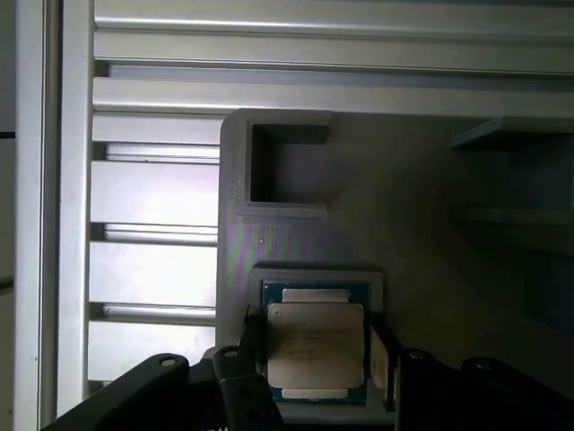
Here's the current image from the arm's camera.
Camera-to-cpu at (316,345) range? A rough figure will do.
Around 6 in.
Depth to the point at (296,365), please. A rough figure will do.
It's about 6 in away.
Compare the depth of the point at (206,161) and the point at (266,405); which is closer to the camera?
Should be the point at (266,405).
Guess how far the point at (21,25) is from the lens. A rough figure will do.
7 in.
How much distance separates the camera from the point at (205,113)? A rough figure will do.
Somewhere near 7 in.
